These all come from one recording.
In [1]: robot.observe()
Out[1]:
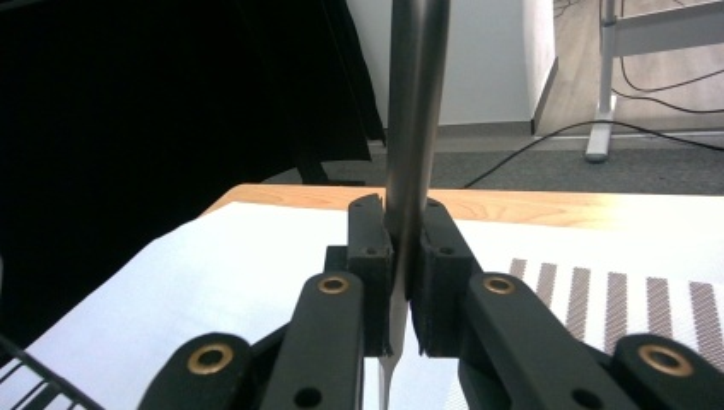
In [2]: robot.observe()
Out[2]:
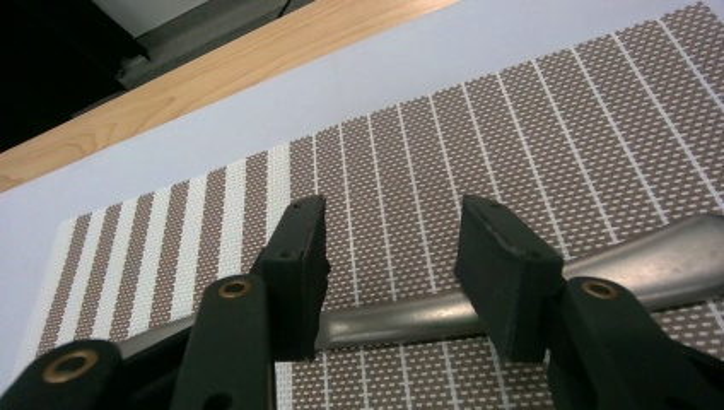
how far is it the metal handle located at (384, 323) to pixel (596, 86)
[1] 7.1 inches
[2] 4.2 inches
[2] 4.2 inches
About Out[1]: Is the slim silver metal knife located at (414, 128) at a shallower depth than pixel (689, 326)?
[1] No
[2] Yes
[2] Yes
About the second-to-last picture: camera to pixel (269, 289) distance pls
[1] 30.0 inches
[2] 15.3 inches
[2] 15.3 inches
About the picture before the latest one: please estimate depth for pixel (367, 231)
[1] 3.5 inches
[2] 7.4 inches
[1] 3.5 inches
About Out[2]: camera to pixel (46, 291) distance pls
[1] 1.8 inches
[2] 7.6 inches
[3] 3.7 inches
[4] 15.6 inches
[2] 7.6 inches
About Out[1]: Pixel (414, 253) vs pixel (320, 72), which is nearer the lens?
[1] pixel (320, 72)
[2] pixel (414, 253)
[2] pixel (414, 253)
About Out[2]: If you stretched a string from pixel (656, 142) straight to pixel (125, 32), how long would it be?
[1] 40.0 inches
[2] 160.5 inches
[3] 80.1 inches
[3] 80.1 inches
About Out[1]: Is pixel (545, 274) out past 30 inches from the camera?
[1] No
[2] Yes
[1] No
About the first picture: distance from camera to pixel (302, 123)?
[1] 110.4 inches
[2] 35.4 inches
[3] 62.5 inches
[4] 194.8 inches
[3] 62.5 inches
